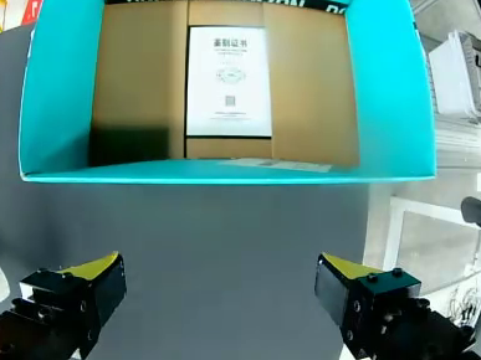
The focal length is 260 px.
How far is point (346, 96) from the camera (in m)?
0.345
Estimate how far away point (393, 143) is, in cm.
26.6
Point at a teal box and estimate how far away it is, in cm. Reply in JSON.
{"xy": [61, 60], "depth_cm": 24.4}
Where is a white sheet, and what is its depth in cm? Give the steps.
Location: (228, 80)
Endpoints: (187, 82), (269, 82)
Size in the image = 269 - 187 = 82 px
True size ≈ 11.3 cm
Depth = focal length × true size / size in the image = 260 × 11.3 / 82 = 35.8 cm
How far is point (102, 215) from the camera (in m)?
0.347
